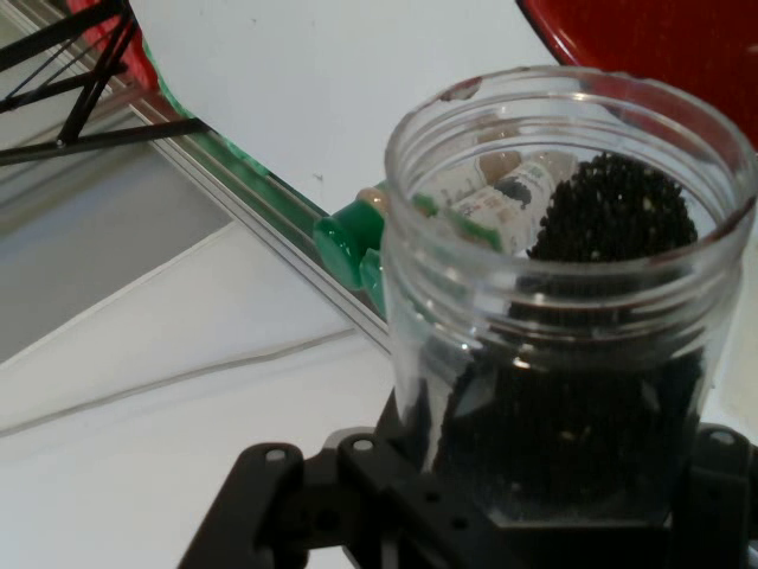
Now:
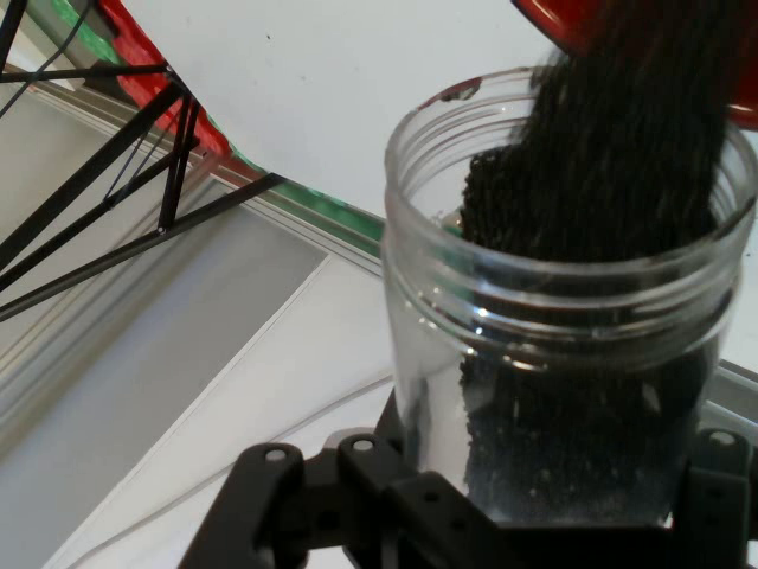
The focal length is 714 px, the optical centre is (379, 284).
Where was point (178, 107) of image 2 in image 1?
[113, 24]
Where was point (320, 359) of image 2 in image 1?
[197, 324]
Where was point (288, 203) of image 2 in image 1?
[204, 156]
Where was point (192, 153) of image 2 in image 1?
[115, 79]
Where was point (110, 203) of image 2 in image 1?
[12, 103]
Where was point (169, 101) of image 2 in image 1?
[105, 15]
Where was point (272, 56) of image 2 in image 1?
out of view
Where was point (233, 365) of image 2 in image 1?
[102, 309]
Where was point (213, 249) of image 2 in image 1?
[112, 183]
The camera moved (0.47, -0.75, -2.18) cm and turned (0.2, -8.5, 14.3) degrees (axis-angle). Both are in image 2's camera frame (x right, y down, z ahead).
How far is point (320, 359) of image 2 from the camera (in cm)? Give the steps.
Match in image 1: (197, 324)
Lens distortion: small
Without the rotation = (197, 324) rotated by (-0.2, 8.5, -14.3) degrees = (321, 355)
Shift in y = 355 − 359 = -4 px, too small to triangulate
Depth by eye ≈ 87.2 cm
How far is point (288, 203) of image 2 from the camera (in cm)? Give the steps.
Match in image 1: (204, 156)
Lens distortion: small
Without the rotation = (204, 156) rotated by (-0.2, 8.5, -14.3) degrees = (287, 195)
Shift in y = 195 − 203 = -8 px, too small to triangulate
Depth by eye ≈ 99.5 cm
